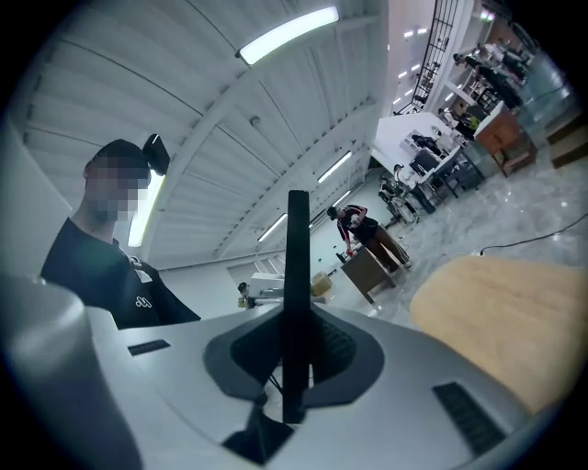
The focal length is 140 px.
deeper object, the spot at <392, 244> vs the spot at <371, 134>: The spot at <371, 134>.
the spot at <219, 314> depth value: 2.42 m.
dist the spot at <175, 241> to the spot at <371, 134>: 5.48 m.
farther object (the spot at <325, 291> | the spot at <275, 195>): The spot at <325, 291>.
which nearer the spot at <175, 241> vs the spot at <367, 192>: The spot at <175, 241>.
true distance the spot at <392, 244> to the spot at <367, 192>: 4.22 m.
